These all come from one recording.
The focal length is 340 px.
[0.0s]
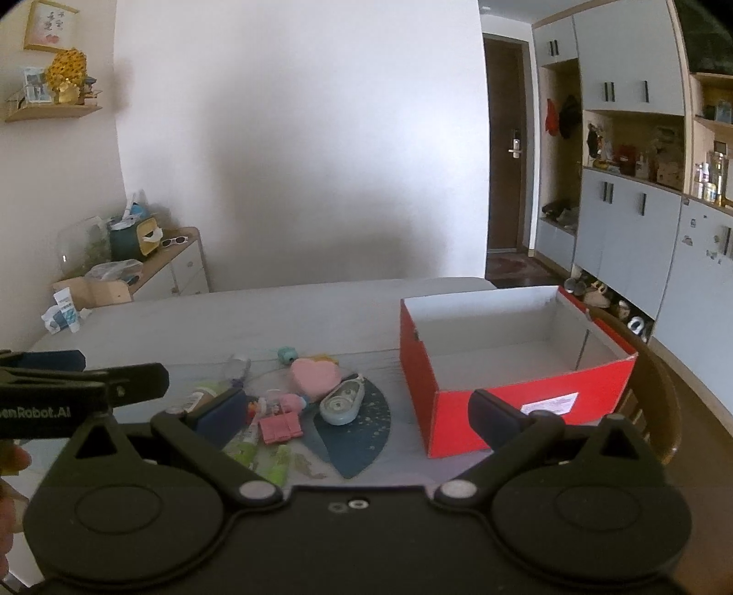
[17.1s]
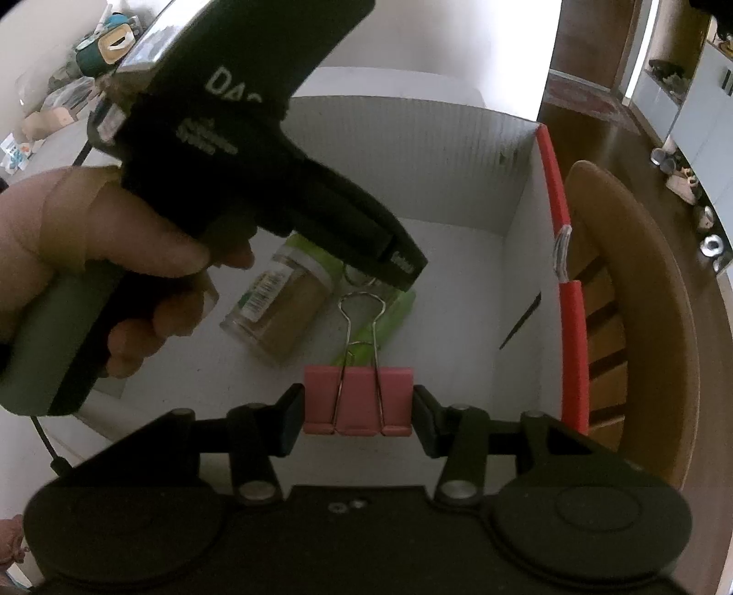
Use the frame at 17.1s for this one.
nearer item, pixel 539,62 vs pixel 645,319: Pixel 645,319.
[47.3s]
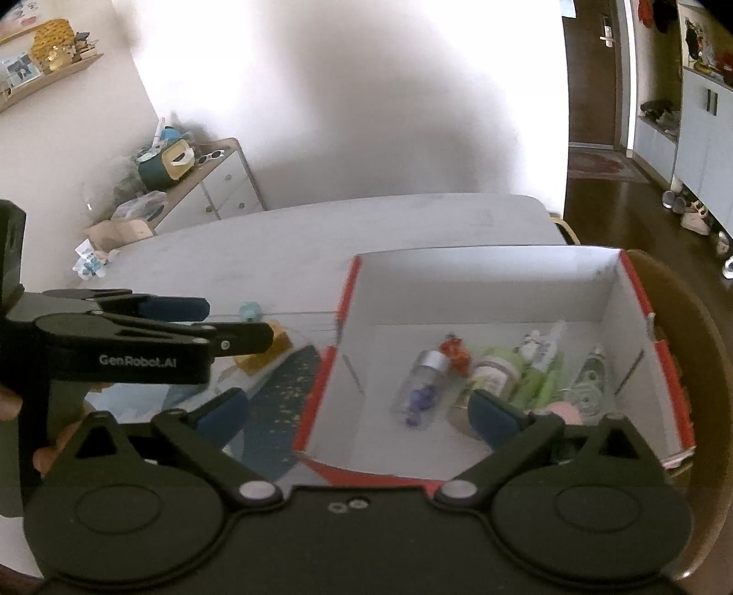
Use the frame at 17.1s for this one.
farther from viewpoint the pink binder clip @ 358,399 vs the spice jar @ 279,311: The spice jar.
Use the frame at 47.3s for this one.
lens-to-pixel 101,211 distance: 88 cm.
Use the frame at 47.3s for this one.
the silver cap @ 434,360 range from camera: 32 cm.
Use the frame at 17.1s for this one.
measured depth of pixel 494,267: 24 cm.
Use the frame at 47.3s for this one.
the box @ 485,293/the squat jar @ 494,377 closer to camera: The squat jar.
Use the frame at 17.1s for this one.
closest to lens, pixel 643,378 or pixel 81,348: Pixel 81,348.
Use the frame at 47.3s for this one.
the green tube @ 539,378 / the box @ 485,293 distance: 11 cm.
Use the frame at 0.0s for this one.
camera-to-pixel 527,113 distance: 246 cm.
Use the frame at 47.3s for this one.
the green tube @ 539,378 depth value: 29 cm.
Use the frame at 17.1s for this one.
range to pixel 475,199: 23 cm.
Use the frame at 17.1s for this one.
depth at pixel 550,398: 11 cm.
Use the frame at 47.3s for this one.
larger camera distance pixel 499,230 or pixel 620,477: Pixel 499,230.
